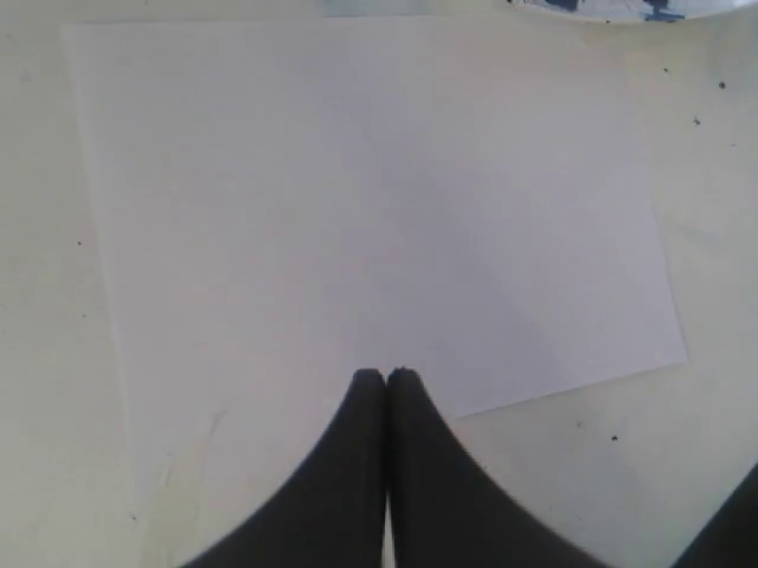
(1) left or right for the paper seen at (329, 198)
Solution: Looks like left.
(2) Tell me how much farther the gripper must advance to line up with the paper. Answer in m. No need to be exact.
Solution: Estimated 0.18 metres.
